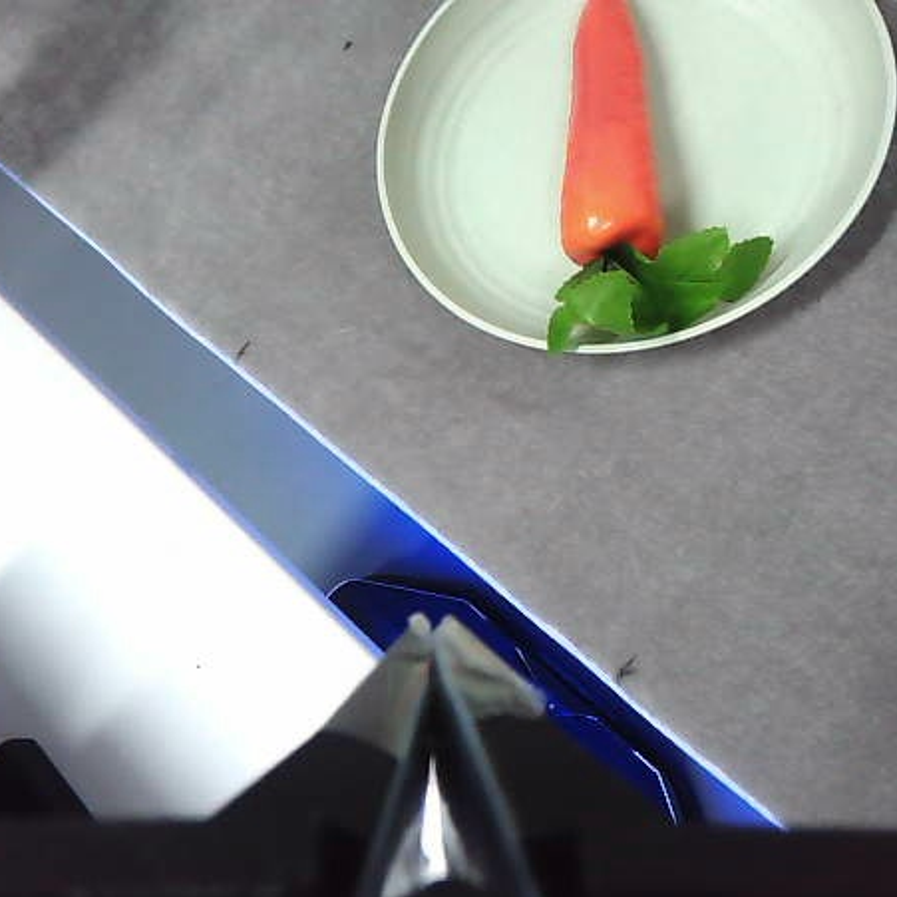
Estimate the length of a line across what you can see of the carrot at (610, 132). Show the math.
Real span ~ 3.1 cm
Opposite edges: (569, 132), (651, 132)
Span in the image = 651 - 569 = 82 px
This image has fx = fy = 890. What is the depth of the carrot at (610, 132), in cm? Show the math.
Depth = focal length * real span / span in the image = 890 * 3.1 / 82 = 33.6 cm
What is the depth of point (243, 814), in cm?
7.7
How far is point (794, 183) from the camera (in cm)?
34.4
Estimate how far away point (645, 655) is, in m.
0.324
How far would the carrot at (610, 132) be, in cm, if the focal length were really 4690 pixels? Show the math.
Depth = focal length * real span / span in the image = 4690 * 3.1 / 82 = 177.3 cm
